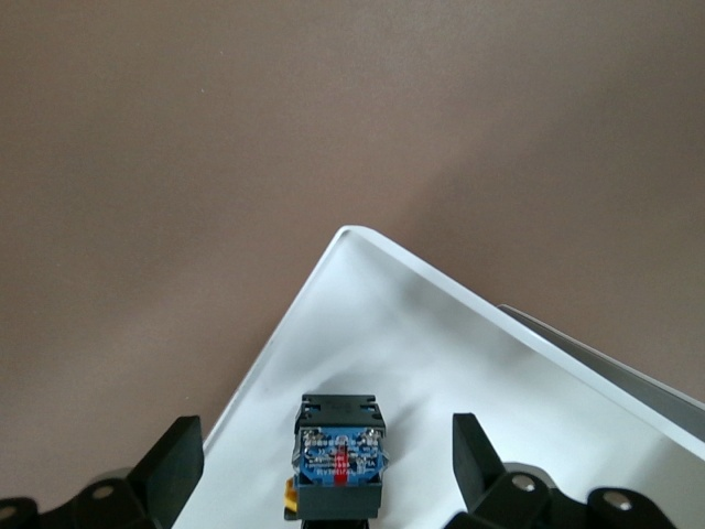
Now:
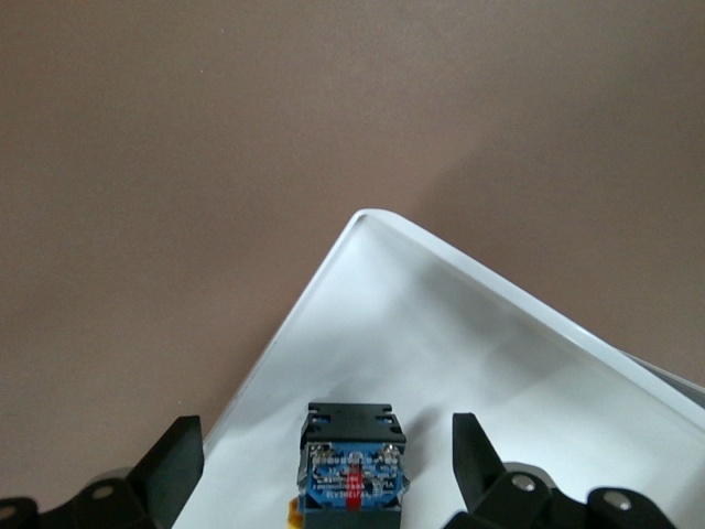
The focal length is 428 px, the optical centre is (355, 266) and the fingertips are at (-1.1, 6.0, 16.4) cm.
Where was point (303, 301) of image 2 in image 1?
[295, 307]
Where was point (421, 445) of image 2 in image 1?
[403, 431]
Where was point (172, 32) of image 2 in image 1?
[174, 54]
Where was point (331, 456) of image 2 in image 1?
[321, 439]
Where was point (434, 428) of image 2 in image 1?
[414, 415]
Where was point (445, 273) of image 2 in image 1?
[422, 283]
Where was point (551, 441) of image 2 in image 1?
[516, 425]
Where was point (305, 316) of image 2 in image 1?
[297, 320]
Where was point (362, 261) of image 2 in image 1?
[348, 271]
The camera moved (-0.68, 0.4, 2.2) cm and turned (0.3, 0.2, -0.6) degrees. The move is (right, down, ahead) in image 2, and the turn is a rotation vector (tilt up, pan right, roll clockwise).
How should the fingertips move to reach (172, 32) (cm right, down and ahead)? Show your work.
Same point in image 1: (174, 54)
Lens distortion: small
Without the rotation = (174, 54) rotated by (-0.3, -0.2, 0.6) degrees = (175, 55)
Parallax in y = 55 - 32 = 23 px
Pixels from centre = 55 - 266 = -211 px
Depth = (focal length * move down - pixels from centre * move ahead) / parallax = (428 * 0.4 - (-211) * 2.2) / 23 = (171.2 - (-464.2)) / 23 = 635.4 / 23 = 27.6 cm
Right of the camera ≈ -11.9 cm
Down from the camera ≈ -15.3 cm
From the fingertips = (right, down, depth) - fingertips = (-11.9, -15.3, 27.6) - (-1.1, 6.0, 16.4) = (-10.8, -21.3, 11.2) cm
Between the fingers? no
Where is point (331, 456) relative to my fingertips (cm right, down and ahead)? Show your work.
Same point in image 1: (321, 439)
Lens distortion: small
Without the rotation = (321, 439) rotated by (-0.3, -0.2, 0.6) degrees = (318, 441)
Parallax in y = 441 - 456 = -15 px
Pixels from centre = 441 - 266 = 175 px
Depth = (focal length * move down - pixels from centre * move ahead) / parallax = (428 * 0.4 - 175 * 2.2) / (-15) = (171.2 - 385) / (-15) = -213.8 / (-15) = 14.3 cm
Right of the camera = (x - centre x) * depth / focal length = (331 - 355) * 14.3 / 428 = -0.8 cm
Down from the camera = (y - centre y) * depth / focal length = (456 - 266) * 14.3 / 428 = 6.3 cm
From the fingertips = (right, down, depth) - fingertips = (-0.8, 6.3, 14.3) - (-1.1, 6.0, 16.4) = (0.3, 0.3, -2.1) cm
Between the fingers? yes
